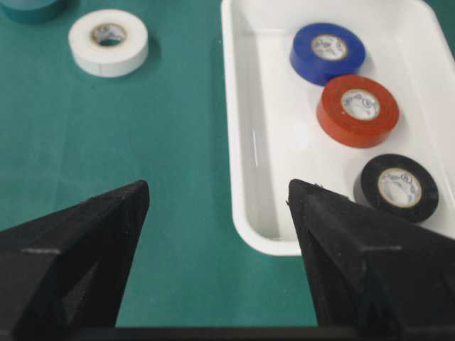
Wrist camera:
Please work out how wide the blue roll @ (x=328, y=52) is.
A) 0.074 m
B) 0.141 m
C) 0.269 m
A)

Which lies at a shorter distance from the camera: the black tape roll @ (x=394, y=185) or the blue roll @ (x=328, y=52)?
A) the black tape roll
B) the blue roll
A)

the red tape roll @ (x=357, y=110), width
A) 0.044 m
B) 0.070 m
B)

